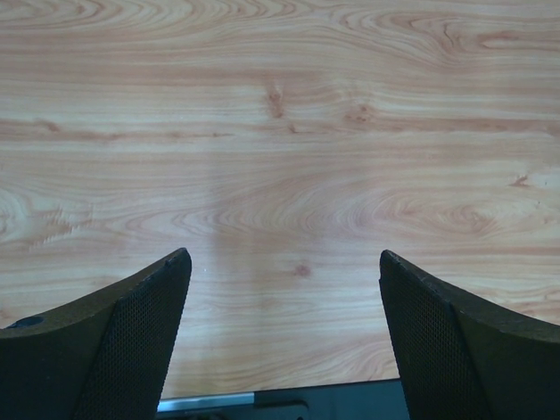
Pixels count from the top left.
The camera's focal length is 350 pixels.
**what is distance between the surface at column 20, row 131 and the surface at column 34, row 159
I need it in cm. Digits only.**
2.8

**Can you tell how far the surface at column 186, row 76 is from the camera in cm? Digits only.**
33.9

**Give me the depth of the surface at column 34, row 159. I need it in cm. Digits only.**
32.1

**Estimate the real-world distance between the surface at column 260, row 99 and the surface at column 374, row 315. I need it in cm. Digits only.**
24.6

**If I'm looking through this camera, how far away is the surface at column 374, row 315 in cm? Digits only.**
35.2

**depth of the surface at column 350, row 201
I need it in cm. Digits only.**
35.3

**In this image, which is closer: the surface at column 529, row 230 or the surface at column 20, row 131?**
surface at column 20, row 131

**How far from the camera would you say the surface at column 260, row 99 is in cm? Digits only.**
34.6

